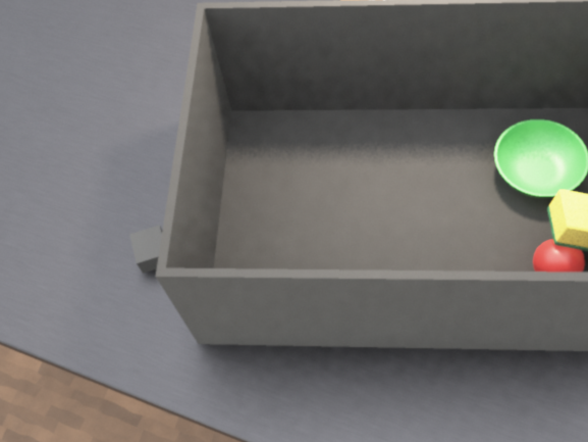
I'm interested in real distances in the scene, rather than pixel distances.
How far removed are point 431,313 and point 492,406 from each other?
0.549 feet

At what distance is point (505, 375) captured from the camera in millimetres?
908

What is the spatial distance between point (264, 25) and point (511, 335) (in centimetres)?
52.2

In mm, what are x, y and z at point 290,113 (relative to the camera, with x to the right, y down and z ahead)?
(-5, -169, 1139)

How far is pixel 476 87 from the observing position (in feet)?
3.502

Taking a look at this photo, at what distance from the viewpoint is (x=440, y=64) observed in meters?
1.030

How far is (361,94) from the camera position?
1.098 m

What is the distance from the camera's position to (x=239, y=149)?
111.4 centimetres

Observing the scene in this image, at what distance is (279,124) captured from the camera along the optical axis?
3.710 ft

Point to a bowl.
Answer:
(541, 158)

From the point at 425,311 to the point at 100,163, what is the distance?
22.85 inches

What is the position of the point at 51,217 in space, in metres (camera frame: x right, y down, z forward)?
(-0.365, -0.004, 1.087)

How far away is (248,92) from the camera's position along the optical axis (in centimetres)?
110.9

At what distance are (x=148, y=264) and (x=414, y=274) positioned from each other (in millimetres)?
424

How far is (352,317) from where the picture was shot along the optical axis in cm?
85.4
